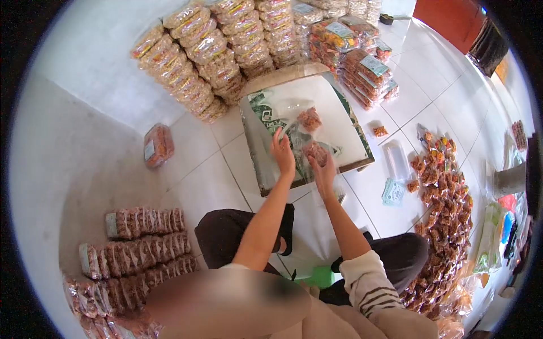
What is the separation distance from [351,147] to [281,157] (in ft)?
0.821

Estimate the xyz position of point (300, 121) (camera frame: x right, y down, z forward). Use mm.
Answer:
(87, -182, 556)

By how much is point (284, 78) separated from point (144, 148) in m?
0.896

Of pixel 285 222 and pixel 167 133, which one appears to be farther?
pixel 167 133

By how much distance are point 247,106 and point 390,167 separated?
650 mm

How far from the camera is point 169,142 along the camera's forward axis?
0.885m

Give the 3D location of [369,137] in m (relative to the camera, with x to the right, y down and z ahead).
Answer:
(0.429, -0.173, 0.686)

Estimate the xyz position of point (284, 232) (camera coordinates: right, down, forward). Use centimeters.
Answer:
(3.8, 20.1, 59.2)

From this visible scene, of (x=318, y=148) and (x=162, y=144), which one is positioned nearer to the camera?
(x=318, y=148)

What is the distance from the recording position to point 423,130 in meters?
0.616

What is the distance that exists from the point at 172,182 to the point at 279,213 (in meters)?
0.753

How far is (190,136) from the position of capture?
88.1cm

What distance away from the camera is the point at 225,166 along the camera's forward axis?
2.625 feet

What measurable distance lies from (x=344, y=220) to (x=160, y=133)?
40.71 inches

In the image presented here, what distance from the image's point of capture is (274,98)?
607mm

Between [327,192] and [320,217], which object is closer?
[327,192]

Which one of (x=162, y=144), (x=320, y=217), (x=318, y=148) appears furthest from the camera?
(x=162, y=144)

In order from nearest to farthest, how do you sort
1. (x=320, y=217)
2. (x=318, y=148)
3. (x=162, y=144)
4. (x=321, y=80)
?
(x=318, y=148)
(x=321, y=80)
(x=320, y=217)
(x=162, y=144)

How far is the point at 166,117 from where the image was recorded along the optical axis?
2.979 ft

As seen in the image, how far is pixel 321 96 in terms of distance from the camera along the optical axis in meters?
0.567

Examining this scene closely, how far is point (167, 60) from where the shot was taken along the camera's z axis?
422 millimetres

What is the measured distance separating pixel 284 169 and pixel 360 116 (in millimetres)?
568

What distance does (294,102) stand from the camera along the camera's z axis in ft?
1.891
